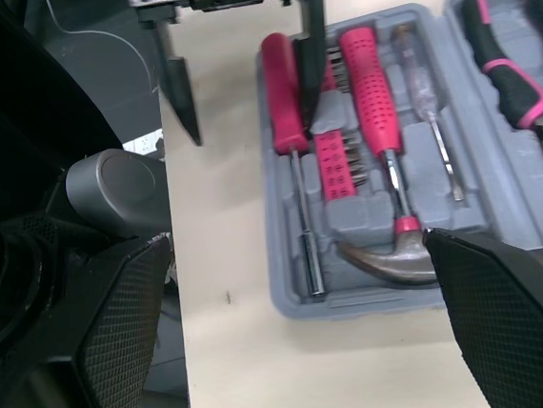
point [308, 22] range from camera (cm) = 19.1
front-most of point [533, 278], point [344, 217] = point [533, 278]
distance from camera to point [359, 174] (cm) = 21.1
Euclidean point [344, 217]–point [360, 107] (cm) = 7.3
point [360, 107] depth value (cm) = 22.6
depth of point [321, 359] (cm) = 19.7
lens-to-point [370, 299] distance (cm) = 18.3
